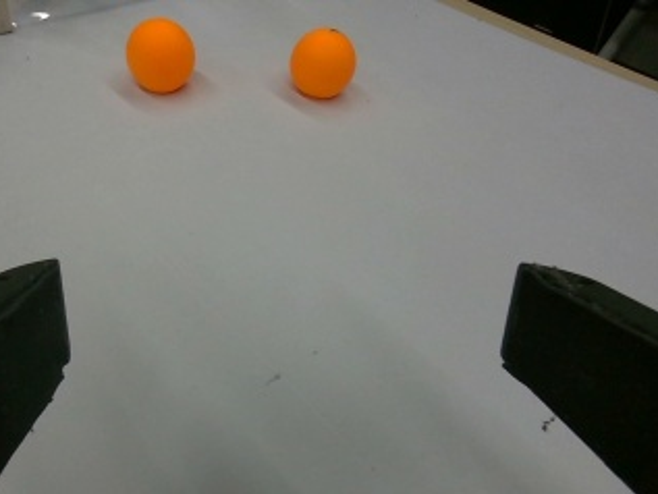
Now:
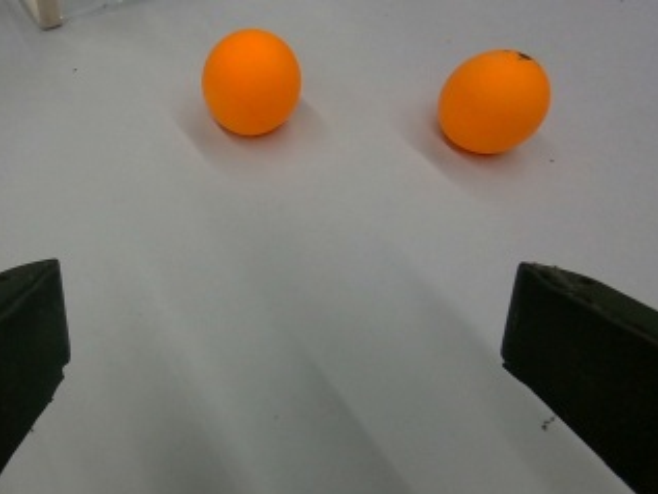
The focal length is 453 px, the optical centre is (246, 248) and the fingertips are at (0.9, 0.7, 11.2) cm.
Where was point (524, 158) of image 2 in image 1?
[350, 99]
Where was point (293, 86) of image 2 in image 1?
[191, 55]
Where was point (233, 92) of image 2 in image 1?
[150, 60]
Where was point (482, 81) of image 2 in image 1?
[313, 47]
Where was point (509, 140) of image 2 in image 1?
[338, 86]
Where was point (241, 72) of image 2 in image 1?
[154, 45]
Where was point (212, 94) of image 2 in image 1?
[135, 63]
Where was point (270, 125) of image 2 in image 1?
[179, 83]
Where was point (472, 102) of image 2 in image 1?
[310, 63]
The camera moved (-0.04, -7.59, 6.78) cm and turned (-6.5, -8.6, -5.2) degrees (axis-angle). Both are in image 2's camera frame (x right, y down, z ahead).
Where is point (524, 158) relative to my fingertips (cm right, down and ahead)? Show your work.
In image 1: (350, 99)
Lens distortion: small
With the camera's turn undone = (350, 99) rotated by (6.5, 8.6, 5.2) degrees = (449, 45)
Parallax in y = 45 - 158 = -113 px
Pixels from centre = 45 - 248 = -203 px
Depth = (focal length * move down - pixels from centre * move ahead) / parallax = (453 * (-7.59) - (-203) * 6.78) / (-113) = (-3438.27 - (-1376.34)) / (-113) = -2061.93 / (-113) = 18.2 cm
Right of the camera = (x - centre x) * depth / focal length = (524 - 246) * 18.2 / 453 = 11.2 cm
Down from the camera = (y - centre y) * depth / focal length = (158 - 248) * 18.2 / 453 = -3.6 cm
Offset = (right, down, depth) - fingertips = (11.2, -3.6, 18.2) - (0.9, 0.7, 11.2) = (10.3, -4.3, 7.0) cm
Would closing now pinch that exact spot? no
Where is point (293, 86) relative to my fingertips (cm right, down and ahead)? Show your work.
In image 1: (191, 55)
Lens distortion: small
With the camera's turn undone = (191, 55) rotated by (6.5, 8.6, 5.2) degrees = (279, -9)
Parallax in y = -9 - 86 = -95 px
Pixels from centre = -9 - 248 = -257 px
Depth = (focal length * move down - pixels from centre * move ahead) / parallax = (453 * (-7.59) - (-257) * 6.78) / (-95) = (-3438.27 - (-1742.46)) / (-95) = -1695.81 / (-95) = 17.9 cm
Right of the camera = (x - centre x) * depth / focal length = (293 - 246) * 17.9 / 453 = 1.9 cm
Down from the camera = (y - centre y) * depth / focal length = (86 - 248) * 17.9 / 453 = -6.4 cm
Offset = (right, down, depth) - fingertips = (1.9, -6.4, 17.9) - (0.9, 0.7, 11.2) = (1.0, -7.1, 6.7) cm
Would closing now pinch that exact spot? no
